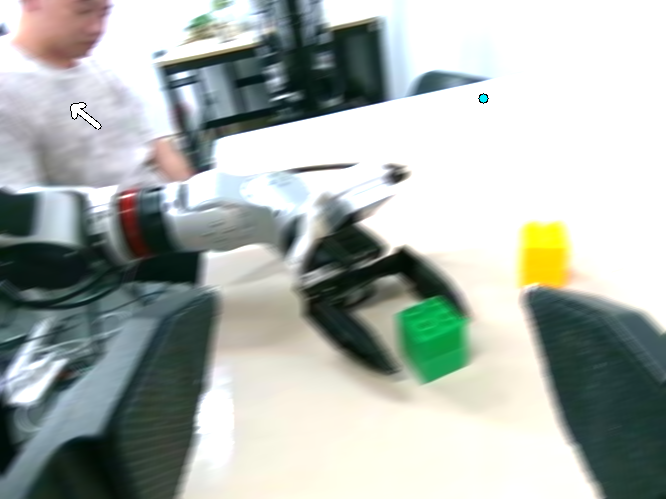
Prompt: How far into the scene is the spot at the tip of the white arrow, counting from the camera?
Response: 95.7 cm

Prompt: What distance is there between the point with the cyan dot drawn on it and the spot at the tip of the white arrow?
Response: 83.9 cm

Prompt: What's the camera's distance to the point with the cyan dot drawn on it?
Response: 77.4 cm

